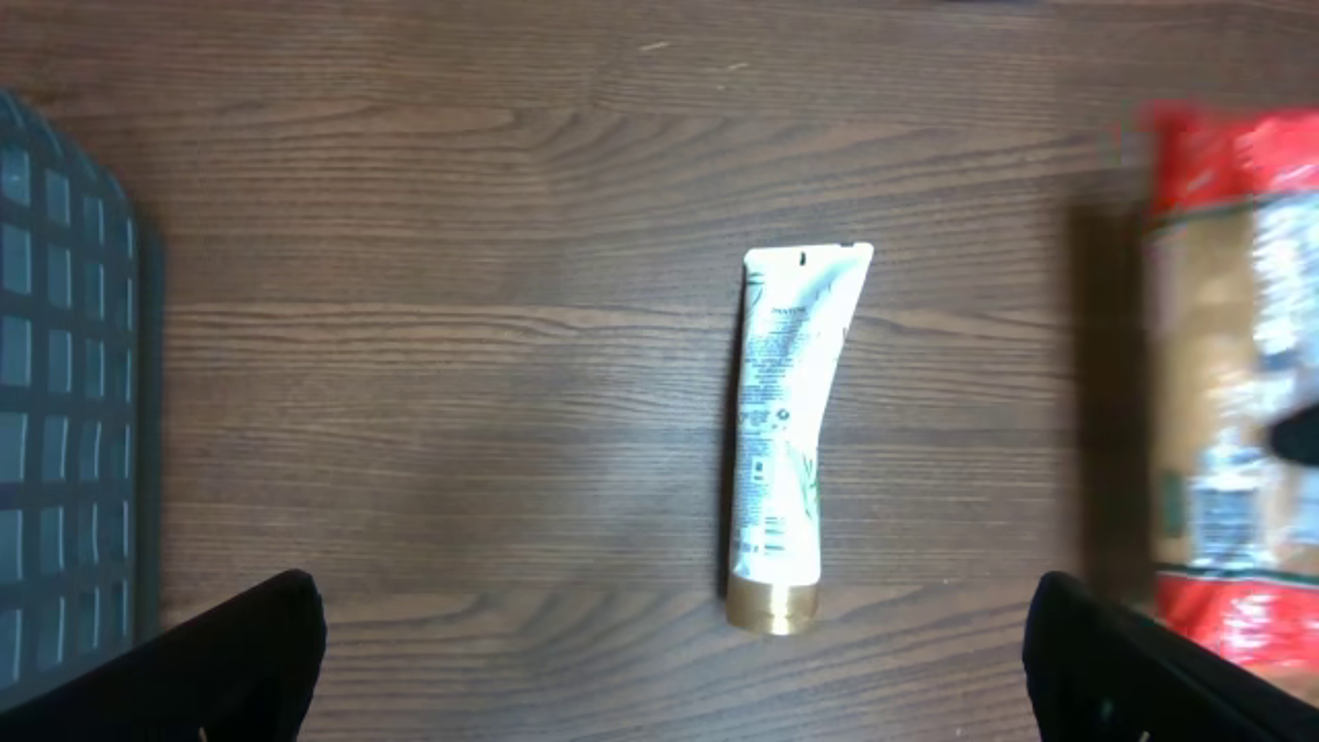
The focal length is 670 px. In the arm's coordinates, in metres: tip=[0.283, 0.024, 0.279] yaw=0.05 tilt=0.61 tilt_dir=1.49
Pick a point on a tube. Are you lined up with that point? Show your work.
Tube: pixel (804, 279)
Going straight down, the gripper lands at: (612, 509)
Error right in the picture: about 0.103 m
Error up in the picture: about 0.128 m
Picture right, in the arm's axes = (cos(yaw), sin(yaw)) = (cos(0.05), sin(0.05)) = (0.999, 0.050)
Picture up, in the arm's axes = (-sin(yaw), cos(yaw)) = (-0.050, 0.999)
Move = error right * picture right + error up * picture up = 0.103 * (0.999, 0.050) + 0.128 * (-0.050, 0.999) = (0.096, 0.133) m
Target = tip + move = (0.283, 0.024) + (0.096, 0.133) = (0.379, 0.157) m
Distance to move = sqrt(0.096^2 + 0.133^2) = 0.164 m
Lined up (within 0.02 m)? 0.164 >= 0.02, so no
